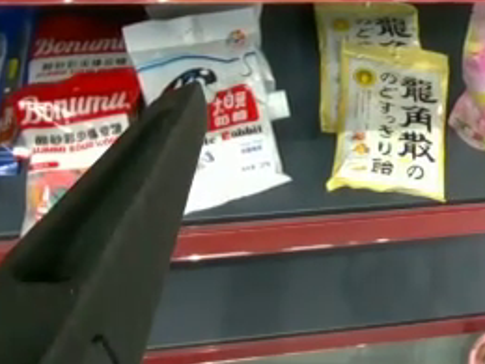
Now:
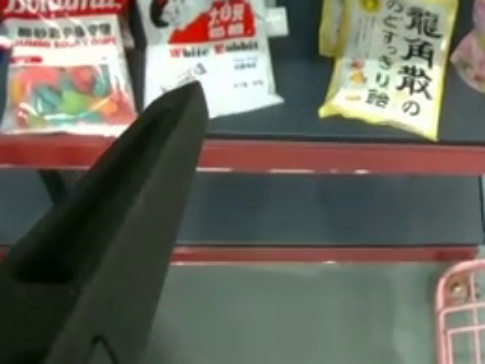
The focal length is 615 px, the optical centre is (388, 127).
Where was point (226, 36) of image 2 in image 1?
[231, 123]
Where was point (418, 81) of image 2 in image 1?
[419, 145]
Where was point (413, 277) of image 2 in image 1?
[444, 353]
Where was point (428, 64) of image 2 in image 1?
[427, 128]
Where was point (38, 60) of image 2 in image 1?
[54, 165]
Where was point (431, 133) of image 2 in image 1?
[439, 195]
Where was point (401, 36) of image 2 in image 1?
[398, 105]
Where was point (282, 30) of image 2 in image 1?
[284, 113]
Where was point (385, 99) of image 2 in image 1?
[389, 167]
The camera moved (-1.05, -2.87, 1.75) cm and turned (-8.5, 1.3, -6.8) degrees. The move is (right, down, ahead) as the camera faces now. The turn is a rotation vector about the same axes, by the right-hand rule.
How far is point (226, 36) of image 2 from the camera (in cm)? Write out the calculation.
In image 1: (231, 123)
Lens distortion: small
With the camera's turn undone = (231, 123) rotated by (8.5, -1.3, 6.8) degrees = (221, 11)
Parallax in y = 11 - 36 = -25 px
Pixels from centre = 11 - 127 = -116 px
Depth = (focal length × move down - pixels from centre × move ahead) / parallax = (615 × (-2.87) - (-116) × 1.75) / (-25) = (-1765.05 - (-203)) / (-25) = -1562.05 / (-25) = 62.5 cm
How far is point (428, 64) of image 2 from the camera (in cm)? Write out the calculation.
In image 1: (427, 128)
Lens distortion: small
With the camera's turn undone = (427, 128) rotated by (8.5, -1.3, 6.8) degrees = (418, 40)
Parallax in y = 40 - 64 = -24 px
Pixels from centre = 40 - 127 = -87 px
Depth = (focal length × move down - pixels from centre × move ahead) / parallax = (615 × (-2.87) - (-87) × 1.75) / (-24) = (-1765.05 - (-152.25)) / (-24) = -1612.8 / (-24) = 67.2 cm
